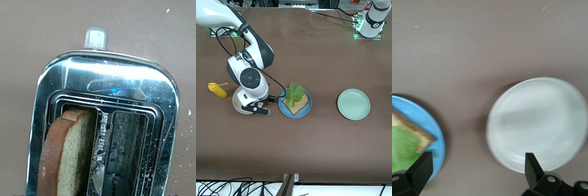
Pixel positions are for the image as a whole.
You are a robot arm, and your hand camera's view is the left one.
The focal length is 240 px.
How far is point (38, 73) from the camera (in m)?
0.418
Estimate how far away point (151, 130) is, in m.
0.245
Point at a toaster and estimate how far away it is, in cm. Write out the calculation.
Pixel: (159, 95)
Endpoints: (28, 147), (169, 164)
Size in pixels = √((169 − 28)² + (164 − 147)²) = 142 px
Real size ≈ 14.9 cm
Depth = focal length × real size ÷ size in pixels = 240 × 14.9 ÷ 142 = 25.2 cm
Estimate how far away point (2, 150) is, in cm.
44.3
